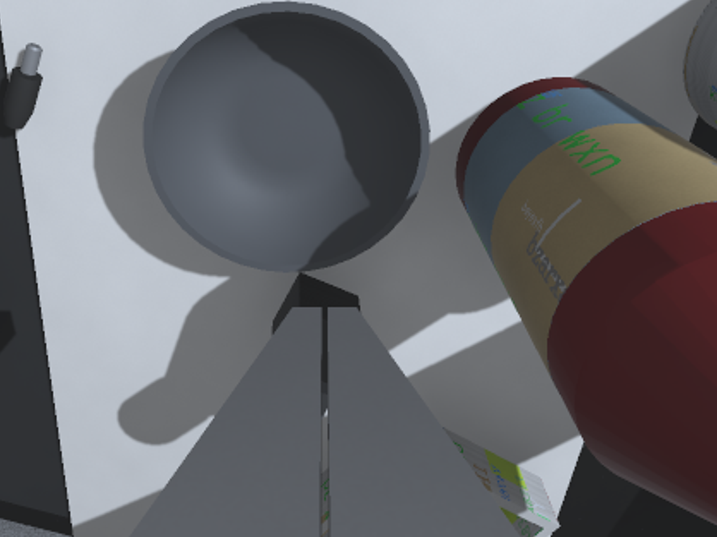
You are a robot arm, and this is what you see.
- quick one: wrist camera frame, up or down for the fingers to point at the plug located at (x=23, y=90)
Answer in a sentence.
- To be aimed dead at the plug located at (x=23, y=90), I should move in my camera view up.
- Are the gripper fingertips closer than 6 cm to the bowl located at (x=287, y=136)?
- no
- How far is it from the fingertips to the bottle located at (x=678, y=318)? Use cm. Round it. Answer in a sentence.
- The Euclidean distance from the gripper fingertips to the bottle located at (x=678, y=318) is 7 cm.
- Distance the end effector must still advance to draw level with the plug located at (x=23, y=90)? Use cm. Round it. Answer in a sentence.
- Depth-wise, along the approach, the plug located at (x=23, y=90) lies in front of the fingers by 13 cm.
- Give the along-axis distance from the fingertip plane to the point at (x=506, y=446). Use cm. Round it. Answer in a sentence.
- The gripper's remaining advance to be level with the point at (x=506, y=446) is 14 cm.
- Give the end-effector-frame move to the point at (x=621, y=404), all three parts. Use cm. Round it. Answer in a sentence.
- The end effector reaches the point at (x=621, y=404) with its fingertips after moving 6 cm to the right, 2 cm down and 1 cm forward.
